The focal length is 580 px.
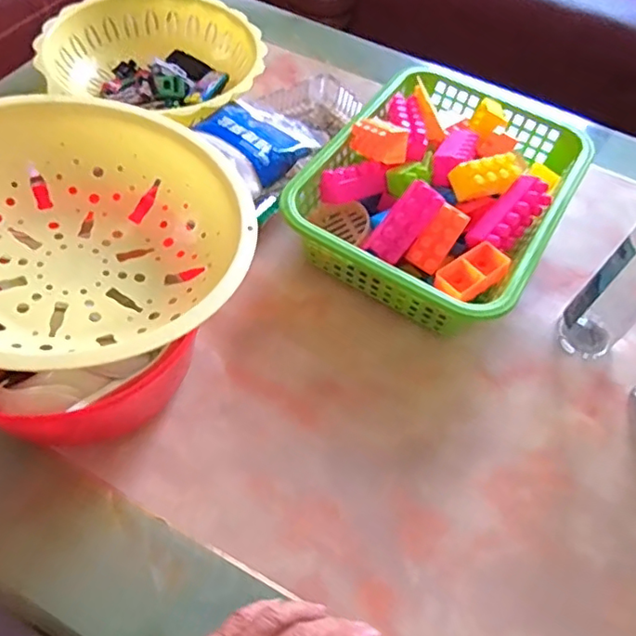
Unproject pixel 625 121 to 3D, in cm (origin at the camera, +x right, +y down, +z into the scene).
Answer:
(57.6, -36.9, 113.4)

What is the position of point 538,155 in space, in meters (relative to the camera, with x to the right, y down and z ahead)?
(0.237, -0.176, 0.647)

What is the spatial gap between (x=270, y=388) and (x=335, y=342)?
0.08 metres

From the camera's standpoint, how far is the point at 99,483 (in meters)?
0.43

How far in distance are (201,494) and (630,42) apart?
110.9cm

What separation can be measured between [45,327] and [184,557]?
0.622 ft

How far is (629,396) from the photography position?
531 mm

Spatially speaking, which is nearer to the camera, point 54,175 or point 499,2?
point 54,175

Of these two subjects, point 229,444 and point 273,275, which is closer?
point 229,444

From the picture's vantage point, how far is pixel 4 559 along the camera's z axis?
0.40 meters

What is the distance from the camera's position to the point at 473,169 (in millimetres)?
539

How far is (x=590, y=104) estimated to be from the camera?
45.29 inches

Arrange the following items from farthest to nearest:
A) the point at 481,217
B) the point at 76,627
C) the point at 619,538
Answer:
1. the point at 481,217
2. the point at 619,538
3. the point at 76,627

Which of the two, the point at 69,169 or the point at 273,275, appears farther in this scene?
the point at 273,275

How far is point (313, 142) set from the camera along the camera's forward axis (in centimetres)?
62.0

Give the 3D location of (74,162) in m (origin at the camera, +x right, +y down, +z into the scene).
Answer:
(-0.200, -0.127, 0.466)

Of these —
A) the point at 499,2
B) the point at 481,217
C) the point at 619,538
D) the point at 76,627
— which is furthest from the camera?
the point at 499,2

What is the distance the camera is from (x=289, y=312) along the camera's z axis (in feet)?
1.77

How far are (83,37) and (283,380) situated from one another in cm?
49.8

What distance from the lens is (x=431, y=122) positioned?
58.9 cm

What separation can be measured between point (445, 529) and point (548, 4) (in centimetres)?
106.7

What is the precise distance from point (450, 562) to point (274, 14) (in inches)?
30.06

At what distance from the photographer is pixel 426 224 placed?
51.5cm
